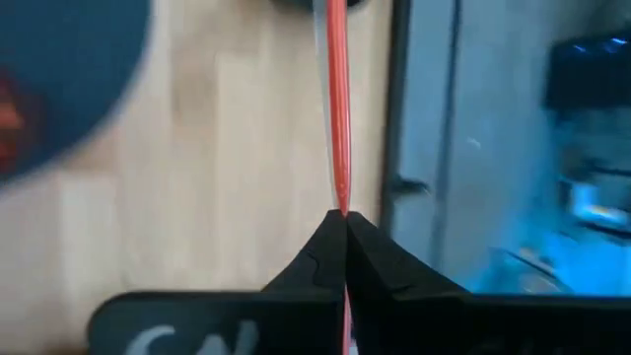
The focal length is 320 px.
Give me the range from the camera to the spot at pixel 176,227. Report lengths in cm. 34.8 centimeters
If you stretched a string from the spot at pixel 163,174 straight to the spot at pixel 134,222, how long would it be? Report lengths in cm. 5.6 centimeters
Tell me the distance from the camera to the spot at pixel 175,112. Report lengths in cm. 33.9 centimeters
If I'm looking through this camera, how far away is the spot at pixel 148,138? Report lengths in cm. 32.6 centimeters
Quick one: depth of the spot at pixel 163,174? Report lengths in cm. 33.7 centimeters
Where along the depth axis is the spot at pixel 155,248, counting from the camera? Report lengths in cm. 33.8 centimeters
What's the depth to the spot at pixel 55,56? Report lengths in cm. 28.0 centimeters
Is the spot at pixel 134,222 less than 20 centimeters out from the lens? nope
